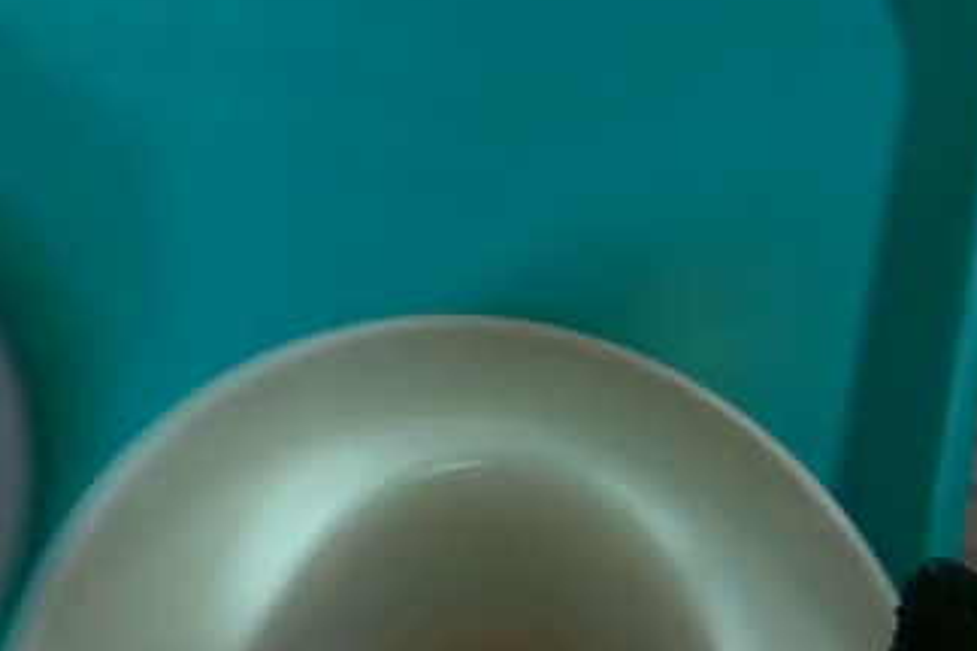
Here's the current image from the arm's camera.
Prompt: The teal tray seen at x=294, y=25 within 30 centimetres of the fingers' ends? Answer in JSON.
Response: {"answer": true}

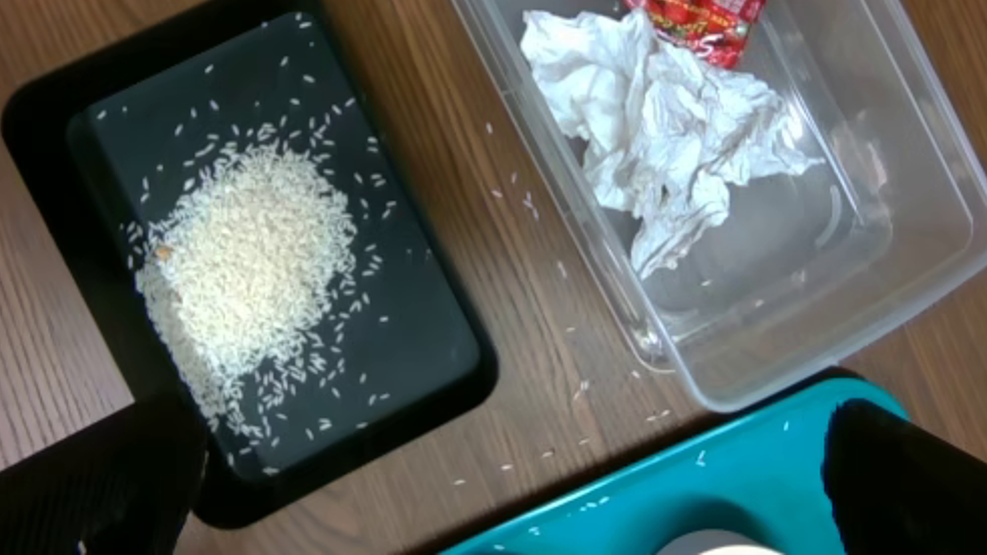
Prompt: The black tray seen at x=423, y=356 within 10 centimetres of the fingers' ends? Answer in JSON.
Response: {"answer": false}

